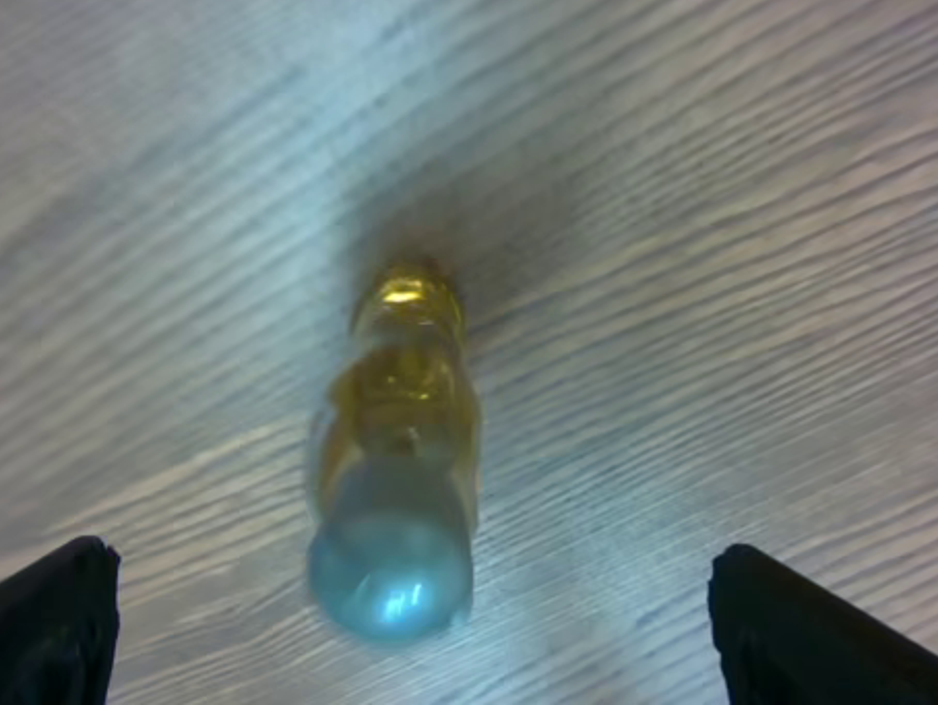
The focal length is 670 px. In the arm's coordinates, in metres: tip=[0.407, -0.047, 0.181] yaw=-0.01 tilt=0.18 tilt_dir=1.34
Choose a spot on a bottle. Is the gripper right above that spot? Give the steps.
Bottle: at (393, 476)
Where the gripper would land: (423, 442)
Gap right in the picture ≈ -0.006 m
Gap up in the picture ≈ -0.004 m
Picture right, in the arm's axes = (cos(yaw), sin(yaw)) = (cos(-0.01), sin(-0.01)) = (1.000, -0.010)
Picture up, in the arm's axes = (-sin(yaw), cos(yaw)) = (0.010, 1.000)
Move = gap right × picture right + gap up × picture up = -0.006 × (1.000, -0.010) + (-0.004) × (0.010, 1.000) = (-0.006, -0.004) m
Target = tip + move = (0.407, -0.047) + (-0.006, -0.004) = (0.401, -0.051) m
Distance to move = √((-0.006)² + (-0.004)²) = 0.007 m
Lined up (within 0.02 m)? 0.007 < 0.02, so yes
